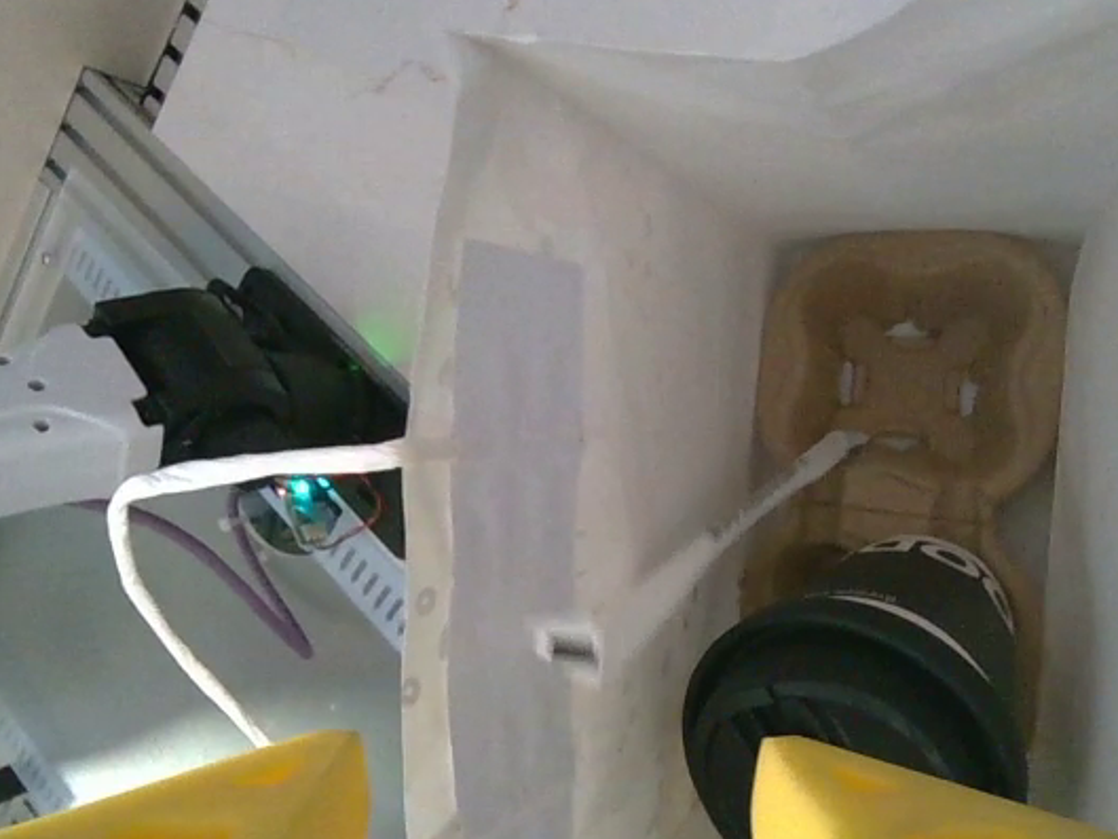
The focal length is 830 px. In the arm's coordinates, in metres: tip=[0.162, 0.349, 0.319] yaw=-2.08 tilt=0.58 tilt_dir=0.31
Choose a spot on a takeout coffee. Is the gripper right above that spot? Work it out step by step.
Takeout coffee: at (861, 698)
Spot straight below the gripper: (848, 511)
Offset right in the image ≈ 0.020 m
Offset up in the image ≈ -0.026 m
Image right, in the arm's axes = (cos(yaw), sin(yaw)) = (cos(-2.08), sin(-2.08)) = (-0.487, -0.873)
Image up, in the arm's axes = (-sin(yaw), cos(yaw)) = (0.873, -0.487)
Move = offset right × image right + offset up × image up = 0.020 × (-0.487, -0.873) + (-0.026) × (0.873, -0.487) = (-0.032, -0.005) m
New position = tip + move = (0.162, 0.349) + (-0.032, -0.005) = (0.130, 0.344) m
Length of the move = √((-0.032)² + (-0.005)²) = 0.032 m
Lined up (within 0.02 m)? 0.032 ≥ 0.02, so no
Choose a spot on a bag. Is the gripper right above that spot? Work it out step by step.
Bag: at (575, 222)
Spot straight below the gripper: (848, 511)
Offset right in the image ≈ -0.037 m
Offset up in the image ≈ 0.081 m
Image right, in the arm's axes = (cos(yaw), sin(yaw)) = (cos(-2.08), sin(-2.08)) = (-0.487, -0.873)
Image up, in the arm's axes = (-sin(yaw), cos(yaw)) = (0.873, -0.487)
Move = offset right × image right + offset up × image up = -0.037 × (-0.487, -0.873) + 0.081 × (0.873, -0.487) = (0.089, -0.007) m
New position = tip + move = (0.162, 0.349) + (0.089, -0.007) = (0.251, 0.342) m
Length of the move = √(0.089² + (-0.007)²) = 0.089 m
Lined up (within 0.02 m)? 0.089 ≥ 0.02, so no
